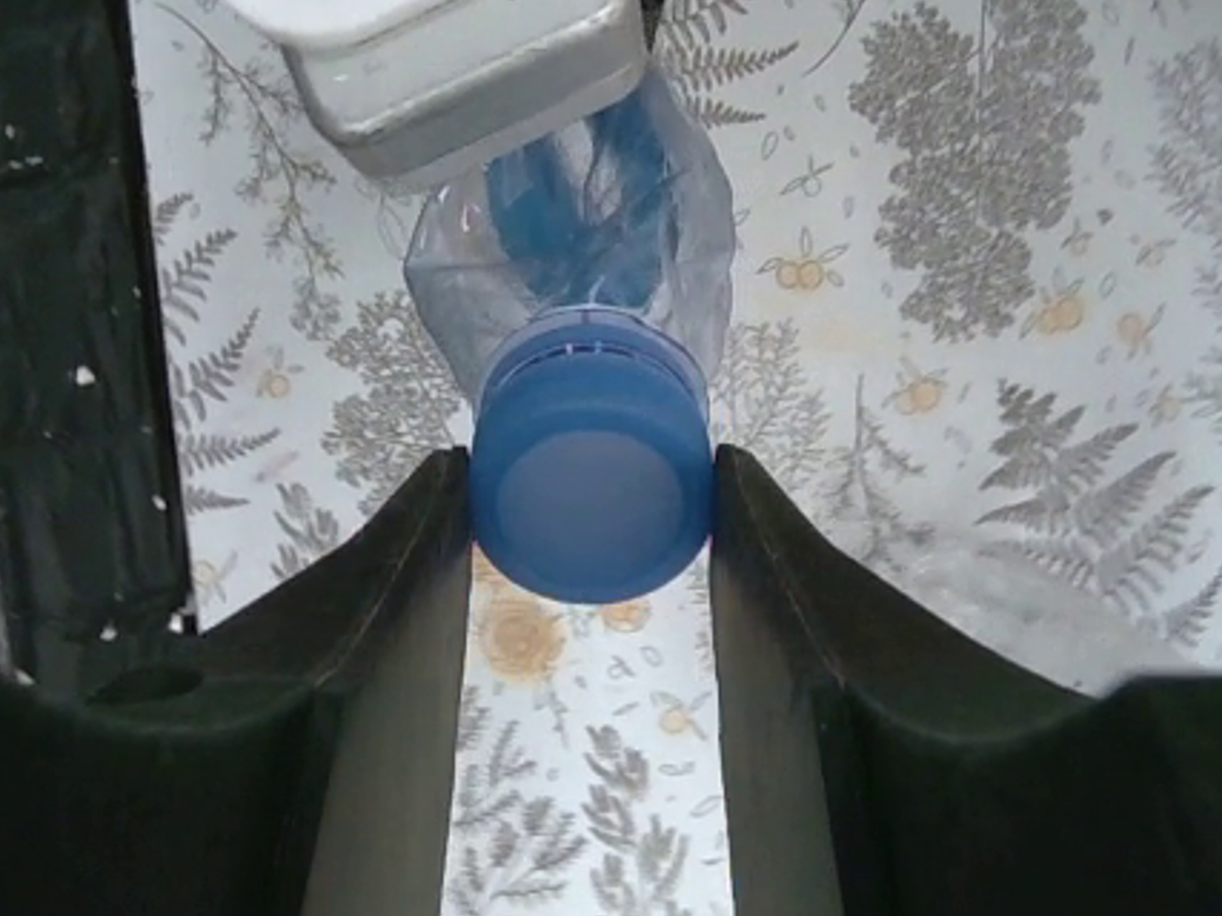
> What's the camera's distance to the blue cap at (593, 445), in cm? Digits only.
13.6
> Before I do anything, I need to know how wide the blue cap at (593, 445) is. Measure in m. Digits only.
0.029
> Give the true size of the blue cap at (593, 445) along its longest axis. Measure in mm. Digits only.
41
